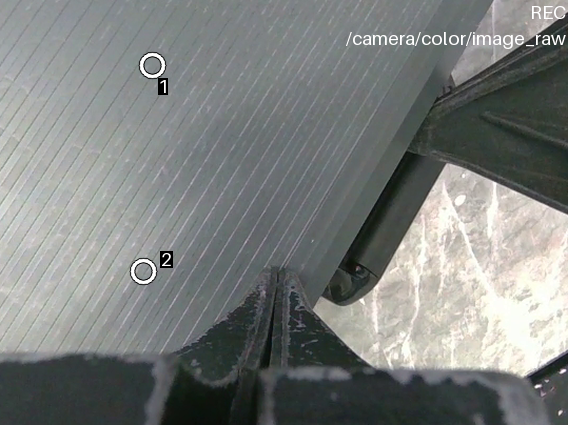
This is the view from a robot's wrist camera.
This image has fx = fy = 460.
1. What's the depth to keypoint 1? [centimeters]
~13.9 centimeters
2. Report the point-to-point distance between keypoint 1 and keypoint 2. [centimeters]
~6.2 centimeters
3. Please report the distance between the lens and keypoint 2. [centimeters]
~14.0 centimeters
